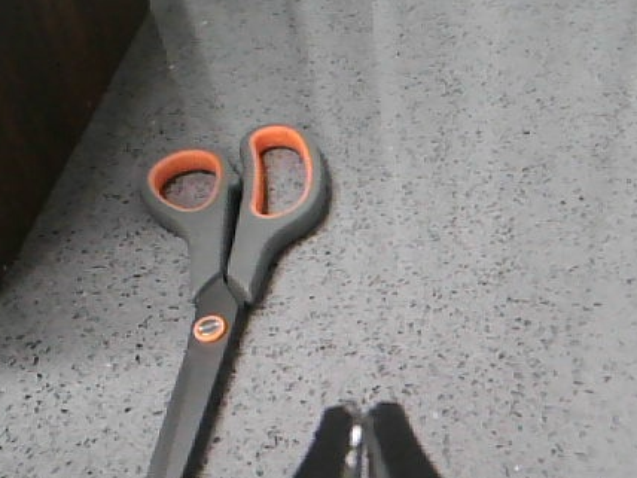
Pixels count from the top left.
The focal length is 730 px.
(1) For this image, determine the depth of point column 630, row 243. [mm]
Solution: 262 millimetres.
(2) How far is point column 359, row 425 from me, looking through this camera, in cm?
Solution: 10.5 centimetres.
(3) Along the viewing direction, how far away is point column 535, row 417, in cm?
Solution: 21.3 centimetres.
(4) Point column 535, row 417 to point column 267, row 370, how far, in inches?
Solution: 3.4 inches.
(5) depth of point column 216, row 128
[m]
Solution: 0.356 metres.
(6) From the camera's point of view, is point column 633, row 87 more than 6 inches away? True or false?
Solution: True.
